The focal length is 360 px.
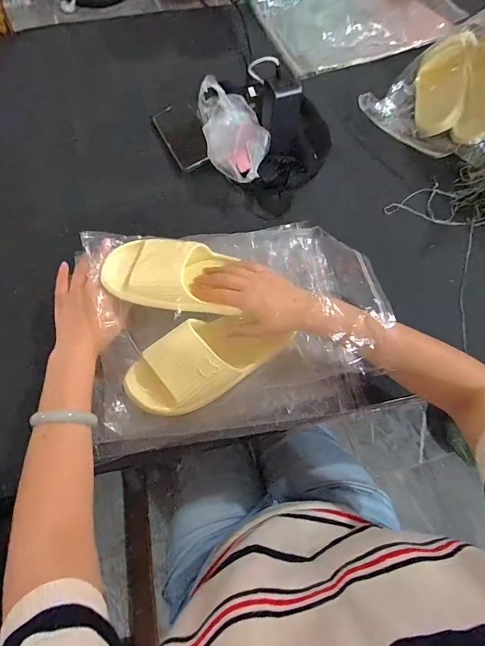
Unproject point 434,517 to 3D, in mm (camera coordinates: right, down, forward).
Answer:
(618, 627, 1171)

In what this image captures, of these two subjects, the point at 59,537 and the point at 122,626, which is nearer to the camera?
the point at 59,537

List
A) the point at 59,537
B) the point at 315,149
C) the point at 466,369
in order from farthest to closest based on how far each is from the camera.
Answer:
1. the point at 315,149
2. the point at 466,369
3. the point at 59,537

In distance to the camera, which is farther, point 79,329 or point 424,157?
point 424,157

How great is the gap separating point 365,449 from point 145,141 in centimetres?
110.8

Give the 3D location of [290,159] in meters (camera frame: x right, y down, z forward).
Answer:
(0.085, -0.290, 0.645)

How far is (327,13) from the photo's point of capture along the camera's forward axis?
78.9 centimetres

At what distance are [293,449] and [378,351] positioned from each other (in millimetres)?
288

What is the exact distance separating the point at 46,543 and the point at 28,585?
0.030 metres

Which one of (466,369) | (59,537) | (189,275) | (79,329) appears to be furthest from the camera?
(189,275)

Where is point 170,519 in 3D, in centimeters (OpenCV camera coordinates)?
(-12.0, 32.8, 60.4)

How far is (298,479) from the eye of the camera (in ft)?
2.024

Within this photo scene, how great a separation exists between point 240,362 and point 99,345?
7.31 inches

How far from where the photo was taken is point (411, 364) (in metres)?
0.413

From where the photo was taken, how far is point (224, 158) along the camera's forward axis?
62.2 centimetres

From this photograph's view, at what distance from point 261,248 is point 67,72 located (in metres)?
0.671

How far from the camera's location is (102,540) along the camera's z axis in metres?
1.104

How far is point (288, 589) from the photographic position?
295mm

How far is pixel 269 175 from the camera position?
2.089 ft

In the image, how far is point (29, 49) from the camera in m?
0.832

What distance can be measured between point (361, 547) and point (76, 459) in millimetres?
297

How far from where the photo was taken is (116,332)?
0.473m

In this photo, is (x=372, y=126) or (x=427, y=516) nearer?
(x=372, y=126)
